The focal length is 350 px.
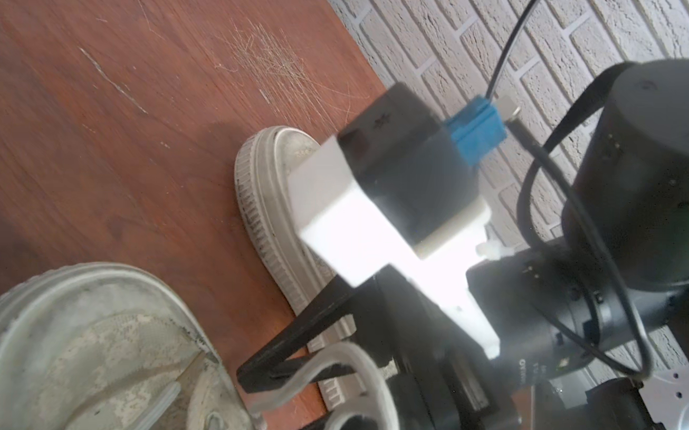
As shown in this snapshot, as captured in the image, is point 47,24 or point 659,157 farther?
point 47,24

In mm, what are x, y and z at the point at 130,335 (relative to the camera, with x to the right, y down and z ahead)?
(-85, 46, 155)

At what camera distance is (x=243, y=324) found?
24.2cm

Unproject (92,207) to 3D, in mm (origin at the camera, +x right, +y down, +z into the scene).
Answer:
(-139, -3, 221)

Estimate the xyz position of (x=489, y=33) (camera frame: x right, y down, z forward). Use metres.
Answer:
(0.253, -0.294, 0.597)

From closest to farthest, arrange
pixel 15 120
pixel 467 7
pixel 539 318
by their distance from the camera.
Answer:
pixel 539 318
pixel 15 120
pixel 467 7

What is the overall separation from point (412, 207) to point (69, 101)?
24.3cm

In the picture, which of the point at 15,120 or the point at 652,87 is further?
the point at 15,120

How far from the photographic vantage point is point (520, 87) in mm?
595

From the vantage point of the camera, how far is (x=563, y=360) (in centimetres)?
14.9

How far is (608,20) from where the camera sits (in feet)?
1.67

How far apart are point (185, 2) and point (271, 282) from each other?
0.28 metres

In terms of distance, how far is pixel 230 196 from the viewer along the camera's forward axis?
0.29 meters

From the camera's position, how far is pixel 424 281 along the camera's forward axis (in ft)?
0.36

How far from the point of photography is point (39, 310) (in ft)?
0.46

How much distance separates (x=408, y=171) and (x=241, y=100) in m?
0.30

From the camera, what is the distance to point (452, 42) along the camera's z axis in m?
0.63

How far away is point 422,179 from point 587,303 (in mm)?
108

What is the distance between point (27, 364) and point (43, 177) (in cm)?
11.9

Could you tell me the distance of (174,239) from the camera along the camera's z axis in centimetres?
24.2

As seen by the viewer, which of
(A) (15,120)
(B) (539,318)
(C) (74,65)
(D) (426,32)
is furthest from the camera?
(D) (426,32)

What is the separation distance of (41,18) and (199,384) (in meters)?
0.25
